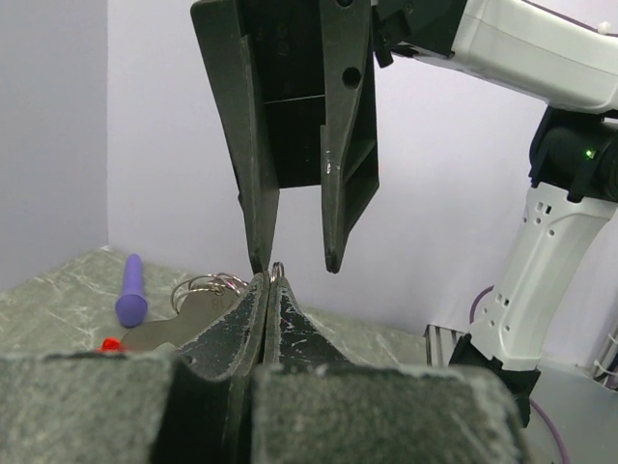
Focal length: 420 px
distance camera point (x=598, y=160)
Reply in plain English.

The z-distance from the camera to point (x=598, y=160) is 36.9 cm.

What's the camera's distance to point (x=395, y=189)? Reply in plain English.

Along the camera's viewing axis, point (x=395, y=189) is 74.2 cm out.

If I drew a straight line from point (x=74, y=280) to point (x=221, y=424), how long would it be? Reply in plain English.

A straight line from point (x=74, y=280) to point (x=221, y=424) would be 81.4 cm long.

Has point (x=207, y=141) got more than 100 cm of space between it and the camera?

no

